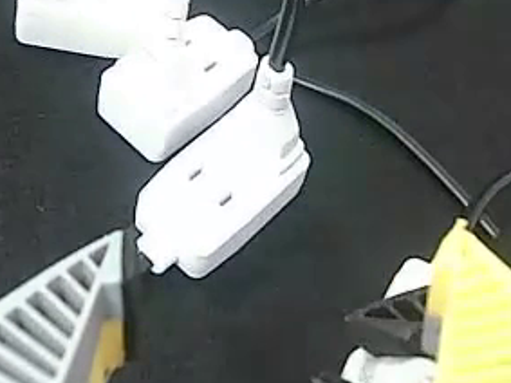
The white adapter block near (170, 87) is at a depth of 24.8 cm.
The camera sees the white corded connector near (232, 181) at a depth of 23.1 cm.
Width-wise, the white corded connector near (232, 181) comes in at 3.1 cm.
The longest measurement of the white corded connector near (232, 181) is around 5.8 cm.
